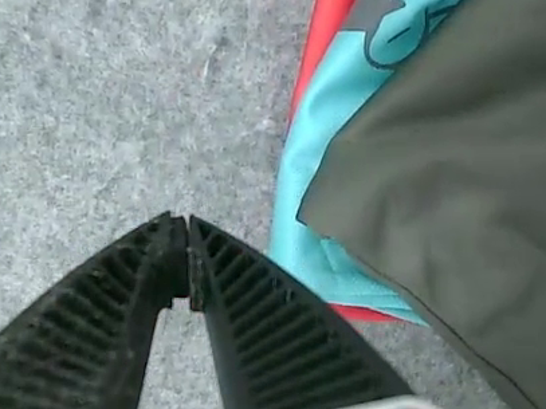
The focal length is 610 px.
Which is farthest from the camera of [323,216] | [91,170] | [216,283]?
[91,170]

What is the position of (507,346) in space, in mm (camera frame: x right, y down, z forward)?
(78, 47, 217)

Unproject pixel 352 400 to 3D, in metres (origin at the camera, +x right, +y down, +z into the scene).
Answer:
(0.011, 0.027, 0.087)

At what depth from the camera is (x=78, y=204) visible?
233 millimetres

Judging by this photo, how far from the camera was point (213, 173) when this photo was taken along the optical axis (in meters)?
0.234

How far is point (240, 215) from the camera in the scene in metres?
0.239

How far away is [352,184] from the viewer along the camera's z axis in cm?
19.6

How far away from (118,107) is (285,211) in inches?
2.91

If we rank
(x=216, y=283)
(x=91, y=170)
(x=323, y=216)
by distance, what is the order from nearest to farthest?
(x=216, y=283) → (x=323, y=216) → (x=91, y=170)

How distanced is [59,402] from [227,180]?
156mm

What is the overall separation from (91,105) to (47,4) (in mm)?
40

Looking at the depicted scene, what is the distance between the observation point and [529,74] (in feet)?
0.655

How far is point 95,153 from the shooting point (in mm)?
228

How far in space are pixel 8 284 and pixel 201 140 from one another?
97 mm

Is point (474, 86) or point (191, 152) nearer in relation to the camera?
point (474, 86)

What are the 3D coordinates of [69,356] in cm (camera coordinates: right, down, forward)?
(-3.1, 2.3, 9.3)

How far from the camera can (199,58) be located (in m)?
0.222

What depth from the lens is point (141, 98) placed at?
0.735ft

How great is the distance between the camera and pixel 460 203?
202 mm

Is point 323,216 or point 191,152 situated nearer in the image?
point 323,216

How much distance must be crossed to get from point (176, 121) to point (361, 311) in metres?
0.102
